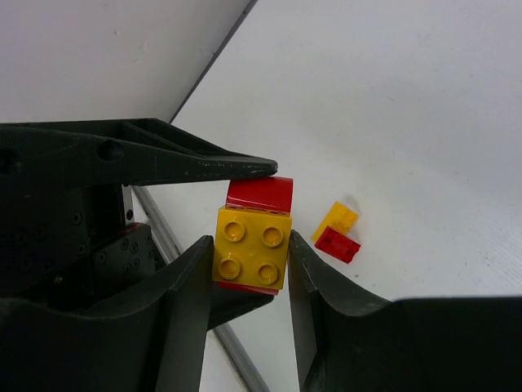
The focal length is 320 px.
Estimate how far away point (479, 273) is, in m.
0.35
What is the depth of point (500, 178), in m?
0.36
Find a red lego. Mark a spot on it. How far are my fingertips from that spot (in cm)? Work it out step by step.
Where the fingertips would meet: pixel (251, 240), depth: about 14.9 cm
Red lego: pixel (332, 242), depth: about 41.2 cm
Forward = object depth - fingertip depth = 41.2 - 14.9 = 26.3 cm
Right of the fingertips: about 9.4 cm
Down from the fingertips: about 3.8 cm
Straight-line distance = sqrt(forward^2 + right^2 + down^2) = sqrt(26.3^2 + 9.4^2 + 3.8^2) = 28.2 cm
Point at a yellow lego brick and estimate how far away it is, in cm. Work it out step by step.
Position in the image: (250, 248)
Edges: (246, 284), (256, 209)
Size in pixels = sqrt((256 - 246)^2 + (284 - 209)^2) = 76 px
True size: about 3.2 cm
Depth = focal length * true size / size in pixels = 320 * 3.2 / 76 = 13.5 cm
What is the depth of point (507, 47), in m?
0.39
